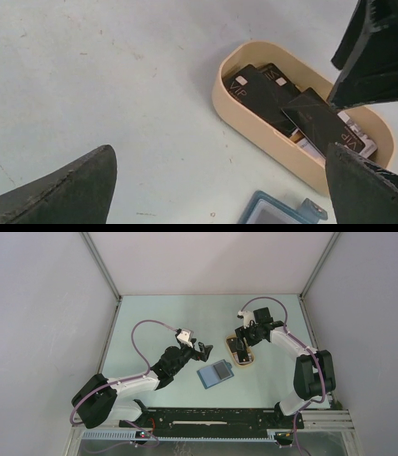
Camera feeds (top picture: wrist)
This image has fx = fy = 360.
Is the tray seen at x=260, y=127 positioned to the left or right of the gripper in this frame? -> Right
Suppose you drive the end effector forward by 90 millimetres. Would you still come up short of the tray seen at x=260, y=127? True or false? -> True
